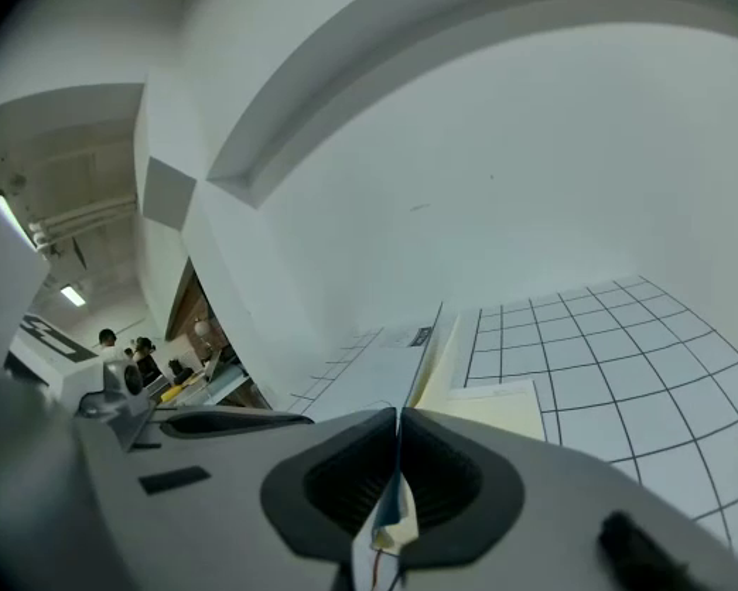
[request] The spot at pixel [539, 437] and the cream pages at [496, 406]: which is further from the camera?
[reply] cream pages at [496, 406]
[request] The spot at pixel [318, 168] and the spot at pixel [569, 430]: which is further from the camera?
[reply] spot at pixel [318, 168]
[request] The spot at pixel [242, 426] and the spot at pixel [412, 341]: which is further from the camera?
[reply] spot at pixel [412, 341]
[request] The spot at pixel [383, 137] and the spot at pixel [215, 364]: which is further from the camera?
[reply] spot at pixel [215, 364]
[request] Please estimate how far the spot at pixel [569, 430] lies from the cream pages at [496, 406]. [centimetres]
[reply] 8.6
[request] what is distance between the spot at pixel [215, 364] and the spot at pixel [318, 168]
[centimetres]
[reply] 110.4
